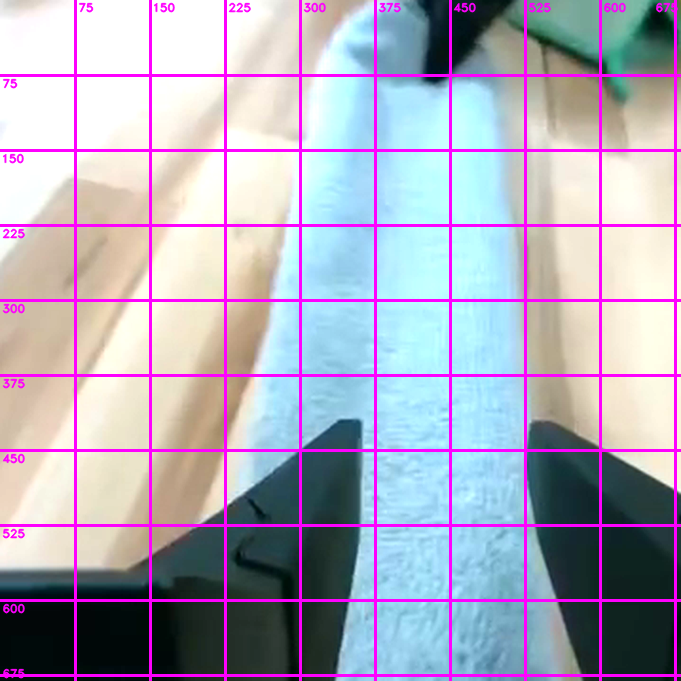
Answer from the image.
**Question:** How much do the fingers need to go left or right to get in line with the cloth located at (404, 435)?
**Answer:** 9 millimeters to the left

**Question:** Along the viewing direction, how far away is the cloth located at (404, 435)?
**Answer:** approx. 173 millimeters

